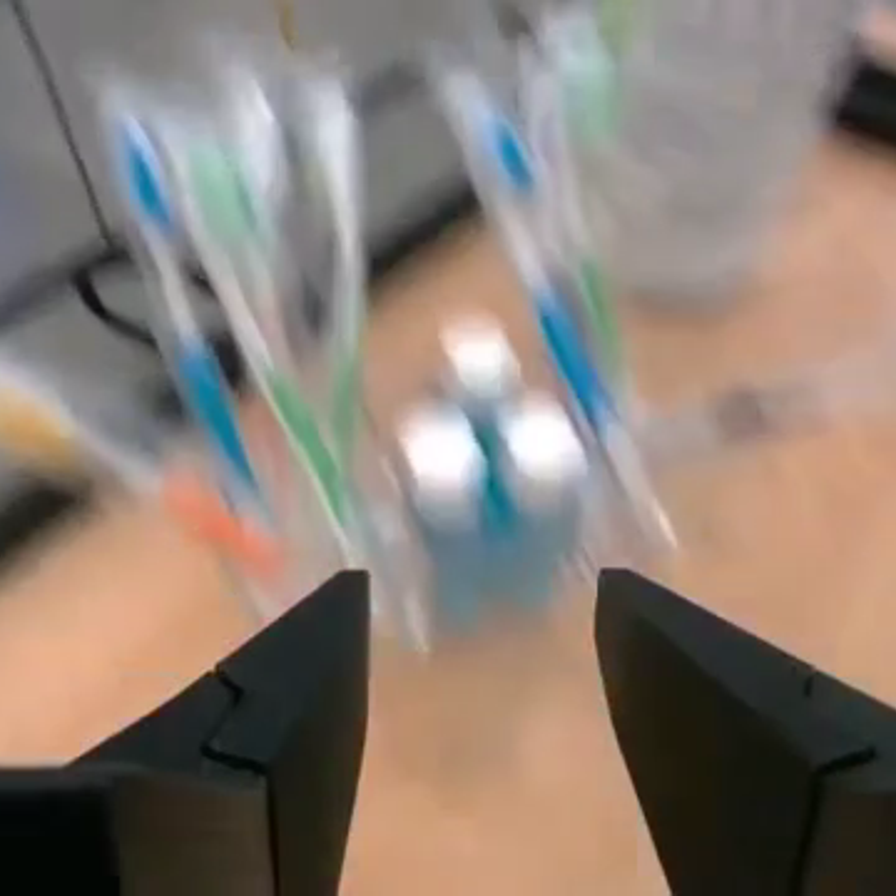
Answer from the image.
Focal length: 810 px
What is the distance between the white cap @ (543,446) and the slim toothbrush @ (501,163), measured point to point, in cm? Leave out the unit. 8.0
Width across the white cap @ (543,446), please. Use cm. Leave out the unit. 2.1
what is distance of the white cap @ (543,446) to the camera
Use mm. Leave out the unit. 238
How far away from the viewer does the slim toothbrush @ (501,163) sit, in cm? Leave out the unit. 21.7
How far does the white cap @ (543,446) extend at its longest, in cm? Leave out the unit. 3.2
